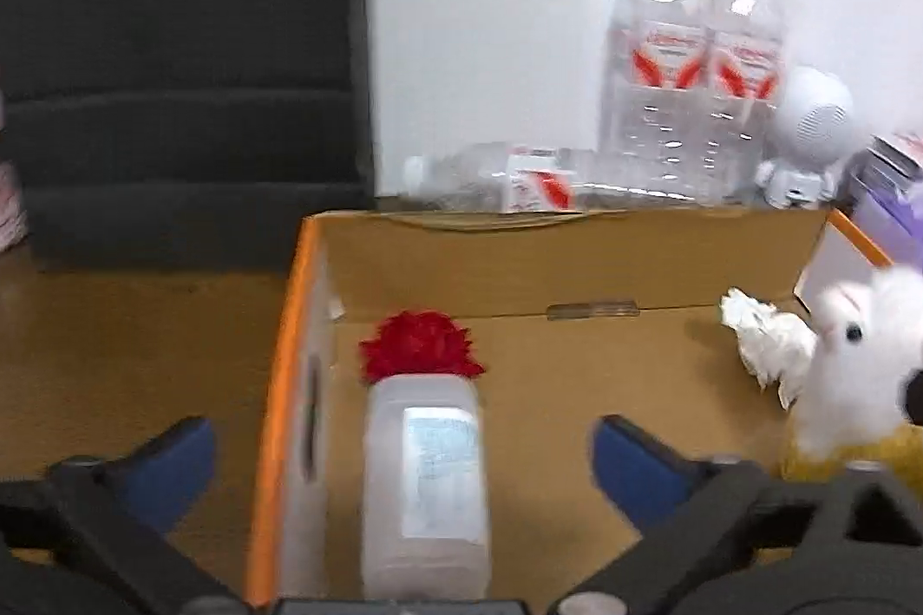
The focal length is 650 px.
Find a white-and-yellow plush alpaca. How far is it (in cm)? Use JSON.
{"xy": [869, 369], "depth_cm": 20.0}
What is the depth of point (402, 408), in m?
0.230
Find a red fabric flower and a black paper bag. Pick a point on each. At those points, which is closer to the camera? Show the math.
Red fabric flower: pixel (419, 346), depth ≈ 31.1 cm
Black paper bag: pixel (174, 30), depth ≈ 34.4 cm
Comparison: 31.1 < 34.4
Closer: red fabric flower
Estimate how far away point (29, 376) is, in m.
0.334
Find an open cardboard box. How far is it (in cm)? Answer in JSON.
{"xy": [538, 255], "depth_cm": 35.6}
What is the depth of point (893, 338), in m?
0.192
